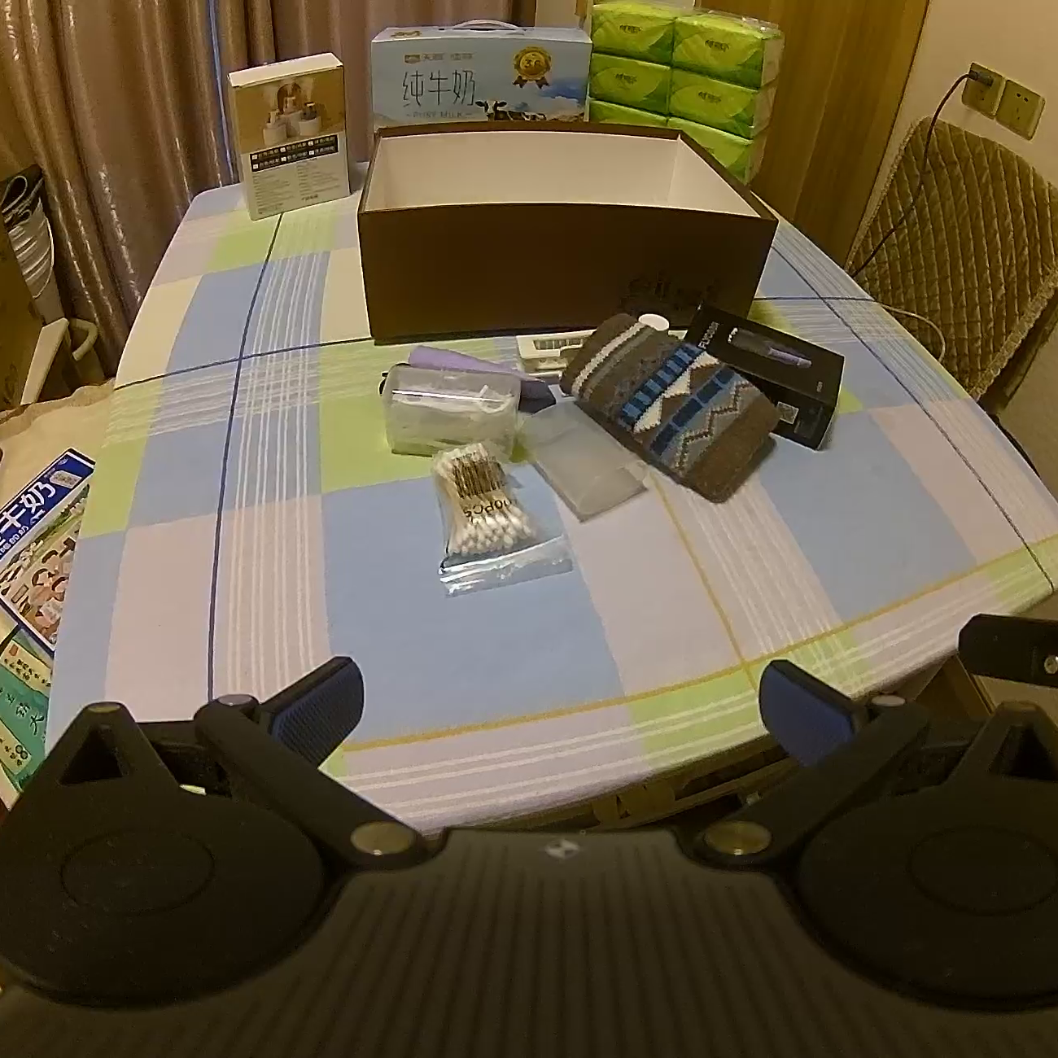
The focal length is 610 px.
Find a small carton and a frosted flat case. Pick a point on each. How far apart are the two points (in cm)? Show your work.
Small carton: at (293, 135), depth ≈ 55.0 cm
Frosted flat case: at (591, 468), depth ≈ 39.2 cm
Offset in the image plane ≈ 52.9 cm
Depth offset = 55.0 − 39.2 = 15.8 cm
Straight-line distance = √(offset in the image plane² + depth offset²) = √(52.9² + 15.8²) = 55.2 cm
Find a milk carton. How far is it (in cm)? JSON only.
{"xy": [489, 82], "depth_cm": 60.5}
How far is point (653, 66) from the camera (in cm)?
67.8
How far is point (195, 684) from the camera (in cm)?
28.0
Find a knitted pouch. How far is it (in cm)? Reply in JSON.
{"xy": [672, 406], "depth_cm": 39.8}
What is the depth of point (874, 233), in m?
0.986
